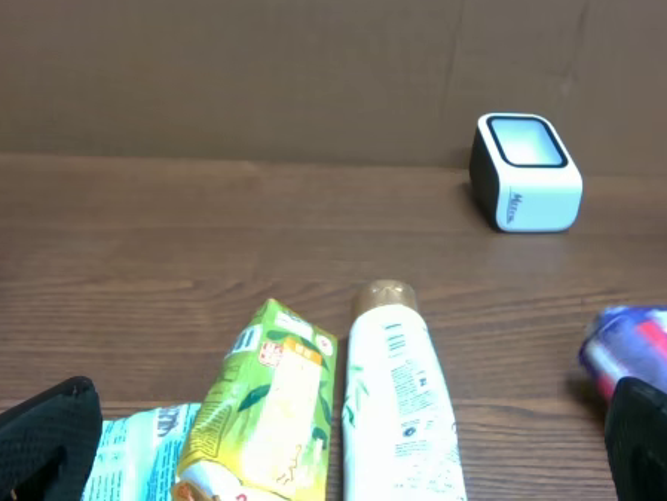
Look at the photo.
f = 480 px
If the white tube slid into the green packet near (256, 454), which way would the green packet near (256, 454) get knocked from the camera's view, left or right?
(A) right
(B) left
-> B
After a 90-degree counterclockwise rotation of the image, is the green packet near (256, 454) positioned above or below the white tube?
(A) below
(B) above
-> A
